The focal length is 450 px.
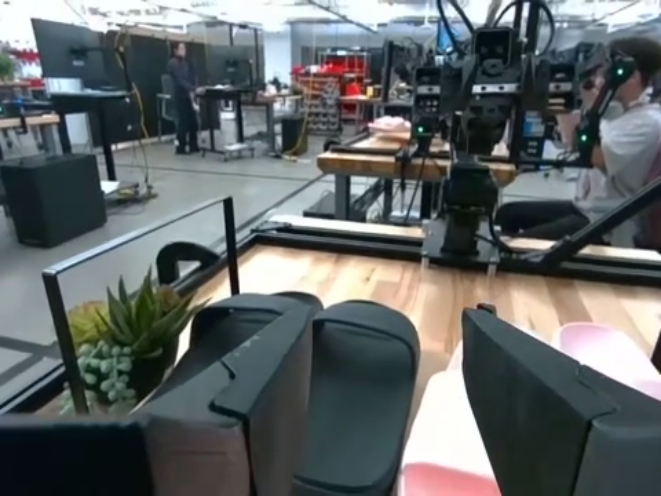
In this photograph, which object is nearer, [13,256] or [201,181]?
[13,256]

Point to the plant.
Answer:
(119, 338)

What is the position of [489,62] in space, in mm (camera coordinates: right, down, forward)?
(185, -215, 509)

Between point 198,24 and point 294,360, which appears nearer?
point 294,360

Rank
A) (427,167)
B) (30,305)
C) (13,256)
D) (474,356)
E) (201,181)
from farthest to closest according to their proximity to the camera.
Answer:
1. (201,181)
2. (13,256)
3. (30,305)
4. (427,167)
5. (474,356)

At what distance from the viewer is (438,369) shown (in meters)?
0.403

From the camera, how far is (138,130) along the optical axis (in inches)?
188.26

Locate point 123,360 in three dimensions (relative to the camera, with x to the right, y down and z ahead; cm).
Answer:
(-17.5, 9.5, 38.5)

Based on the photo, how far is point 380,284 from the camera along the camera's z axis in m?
0.678

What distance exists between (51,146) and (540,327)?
4.224m

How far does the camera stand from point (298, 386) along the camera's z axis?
0.087m

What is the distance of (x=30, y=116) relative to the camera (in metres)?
3.503

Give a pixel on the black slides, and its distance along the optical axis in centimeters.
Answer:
(357,364), 36.4 centimeters

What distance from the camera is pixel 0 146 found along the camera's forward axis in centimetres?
360.6

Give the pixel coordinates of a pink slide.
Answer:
(605,361)

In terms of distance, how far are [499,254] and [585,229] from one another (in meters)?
0.137

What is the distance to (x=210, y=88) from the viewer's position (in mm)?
5278

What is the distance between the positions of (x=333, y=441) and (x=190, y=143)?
5.711 m

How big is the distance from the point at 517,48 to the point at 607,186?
5.518 ft

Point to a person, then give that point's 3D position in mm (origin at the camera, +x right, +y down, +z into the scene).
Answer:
(618,131), at (1145, -462, 1702)

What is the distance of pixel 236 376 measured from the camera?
7.0 cm
